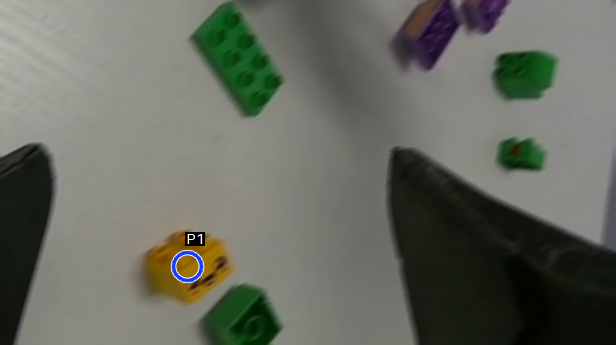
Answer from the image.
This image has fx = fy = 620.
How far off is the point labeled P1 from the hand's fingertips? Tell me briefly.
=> I estimate 18.0 centimeters.
